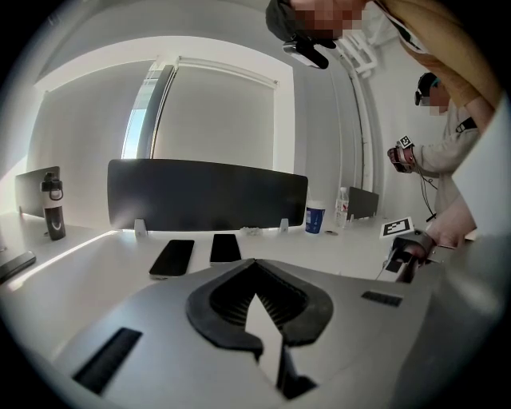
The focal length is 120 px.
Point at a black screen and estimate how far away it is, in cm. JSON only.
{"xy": [208, 196], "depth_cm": 38.4}
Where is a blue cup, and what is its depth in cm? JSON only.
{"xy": [315, 218], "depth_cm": 45.9}
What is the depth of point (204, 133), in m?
0.568
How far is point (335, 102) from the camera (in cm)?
75.8
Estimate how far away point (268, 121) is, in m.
0.709
